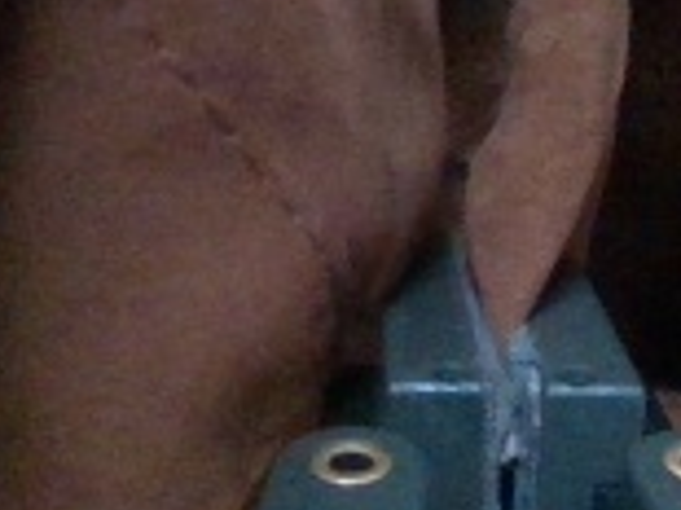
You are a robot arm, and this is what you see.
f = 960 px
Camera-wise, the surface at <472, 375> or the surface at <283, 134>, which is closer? the surface at <472, 375>
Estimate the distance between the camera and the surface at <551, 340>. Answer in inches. roughly 3.5 in
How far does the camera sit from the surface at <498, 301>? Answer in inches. roughly 3.7 in
